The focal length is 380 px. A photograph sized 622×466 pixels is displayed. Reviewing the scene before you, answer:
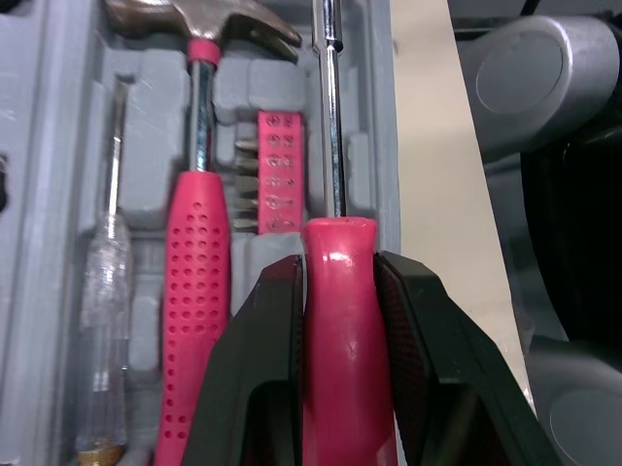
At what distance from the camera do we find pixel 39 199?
127 mm

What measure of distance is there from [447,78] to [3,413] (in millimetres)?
201

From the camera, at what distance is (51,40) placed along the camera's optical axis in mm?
136

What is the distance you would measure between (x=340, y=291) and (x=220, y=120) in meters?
0.089

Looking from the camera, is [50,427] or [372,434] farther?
[50,427]

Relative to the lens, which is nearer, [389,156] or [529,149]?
[389,156]

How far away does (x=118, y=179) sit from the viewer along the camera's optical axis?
0.135 meters

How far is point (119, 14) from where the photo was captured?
14.0 centimetres

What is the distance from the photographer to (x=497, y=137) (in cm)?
26.9

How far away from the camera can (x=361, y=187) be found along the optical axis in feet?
0.456

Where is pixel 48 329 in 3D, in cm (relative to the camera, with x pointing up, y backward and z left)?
(-3.2, -12.1, 8.5)

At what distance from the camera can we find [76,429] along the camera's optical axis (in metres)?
0.119

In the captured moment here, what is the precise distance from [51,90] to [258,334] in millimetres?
127

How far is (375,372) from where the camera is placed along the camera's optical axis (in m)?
0.080

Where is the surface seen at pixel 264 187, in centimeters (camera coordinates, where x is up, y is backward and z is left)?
(1.6, -13.5, 1.6)

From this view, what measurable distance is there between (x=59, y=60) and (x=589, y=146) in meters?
0.295

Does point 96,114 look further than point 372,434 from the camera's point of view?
Yes

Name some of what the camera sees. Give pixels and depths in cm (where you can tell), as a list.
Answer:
- clear-handled driver (101, 281)
- pink bit strip (277, 170): 13.6 cm
- screwdriver (335, 321): 8.3 cm
